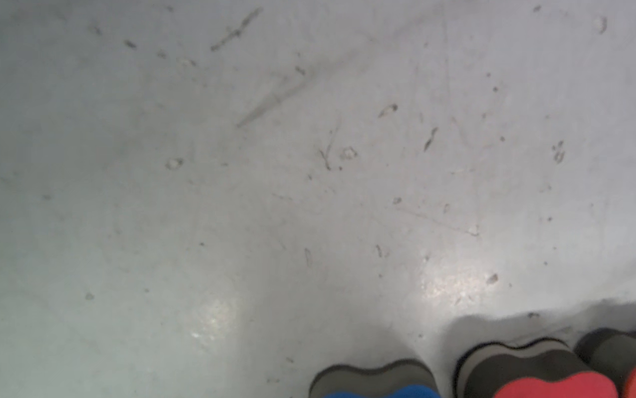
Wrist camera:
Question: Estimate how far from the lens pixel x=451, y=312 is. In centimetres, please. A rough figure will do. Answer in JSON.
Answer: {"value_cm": 9}

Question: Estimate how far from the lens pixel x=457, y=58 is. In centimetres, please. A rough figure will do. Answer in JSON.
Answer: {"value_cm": 8}

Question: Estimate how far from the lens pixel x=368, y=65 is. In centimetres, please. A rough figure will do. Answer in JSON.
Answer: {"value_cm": 8}

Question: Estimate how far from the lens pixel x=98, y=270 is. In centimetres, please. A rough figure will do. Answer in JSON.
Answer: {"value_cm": 9}

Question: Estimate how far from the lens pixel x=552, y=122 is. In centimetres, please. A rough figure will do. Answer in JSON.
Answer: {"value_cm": 8}

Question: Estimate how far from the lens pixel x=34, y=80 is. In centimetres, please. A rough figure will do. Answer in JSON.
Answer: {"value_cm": 8}

